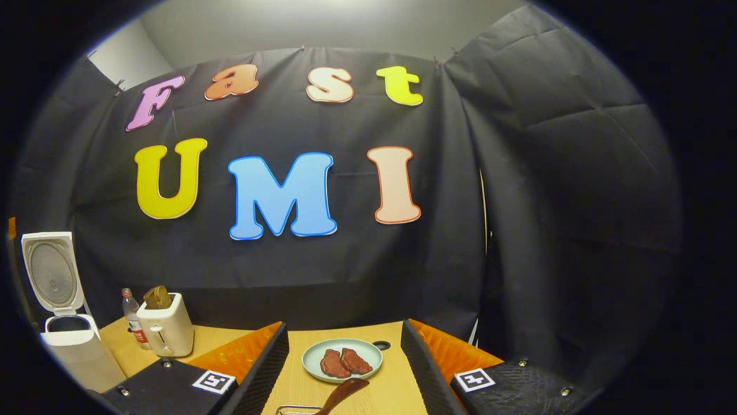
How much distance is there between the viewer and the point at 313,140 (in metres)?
0.75

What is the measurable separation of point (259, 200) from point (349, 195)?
29.8 centimetres

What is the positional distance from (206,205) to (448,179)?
0.87m

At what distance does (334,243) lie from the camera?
0.71m

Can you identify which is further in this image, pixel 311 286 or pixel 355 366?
pixel 311 286

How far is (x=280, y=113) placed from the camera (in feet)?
2.36

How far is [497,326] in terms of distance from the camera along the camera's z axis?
62.6cm

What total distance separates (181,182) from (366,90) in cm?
81.4

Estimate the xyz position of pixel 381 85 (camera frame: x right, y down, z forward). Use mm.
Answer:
(72, -608, 859)

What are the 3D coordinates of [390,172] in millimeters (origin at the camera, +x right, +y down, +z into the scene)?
(77, -140, 789)

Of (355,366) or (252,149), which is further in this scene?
(252,149)

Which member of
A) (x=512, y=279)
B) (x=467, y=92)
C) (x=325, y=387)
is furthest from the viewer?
(x=467, y=92)

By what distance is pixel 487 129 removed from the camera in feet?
2.64

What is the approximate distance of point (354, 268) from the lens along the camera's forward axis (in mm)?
715

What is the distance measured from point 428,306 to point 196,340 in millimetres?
832

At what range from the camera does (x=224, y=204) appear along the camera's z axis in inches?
25.02

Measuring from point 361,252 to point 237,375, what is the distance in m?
0.68

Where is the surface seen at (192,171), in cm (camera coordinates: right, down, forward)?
(-58.9, -16.1, 59.1)

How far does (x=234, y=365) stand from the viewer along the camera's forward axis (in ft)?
0.22

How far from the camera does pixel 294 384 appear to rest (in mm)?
337

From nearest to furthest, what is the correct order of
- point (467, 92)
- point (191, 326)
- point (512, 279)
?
point (191, 326), point (512, 279), point (467, 92)

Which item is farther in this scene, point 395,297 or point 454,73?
point 454,73

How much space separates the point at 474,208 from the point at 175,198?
108.8 centimetres
